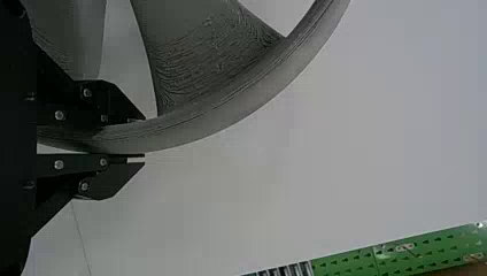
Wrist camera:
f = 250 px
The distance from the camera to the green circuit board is 41.0 inches.
